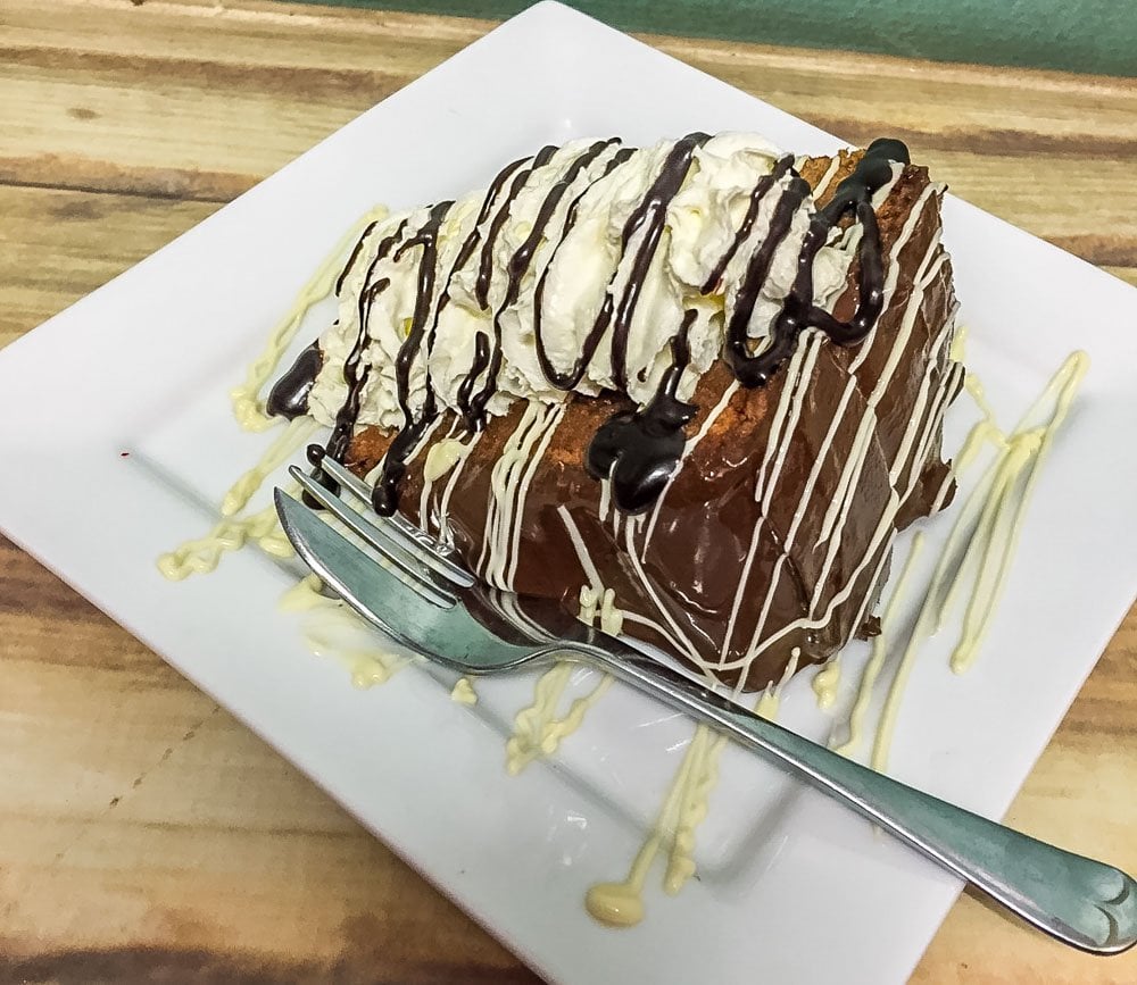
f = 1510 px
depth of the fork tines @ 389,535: 28.0 cm
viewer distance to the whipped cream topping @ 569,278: 25.1 cm
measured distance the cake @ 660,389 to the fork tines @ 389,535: 6.2 cm
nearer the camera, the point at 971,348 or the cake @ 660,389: The cake @ 660,389
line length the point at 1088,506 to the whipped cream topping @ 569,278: 10.2 cm
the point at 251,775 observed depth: 26.6 cm
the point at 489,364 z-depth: 26.9 cm
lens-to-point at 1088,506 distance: 27.0 cm
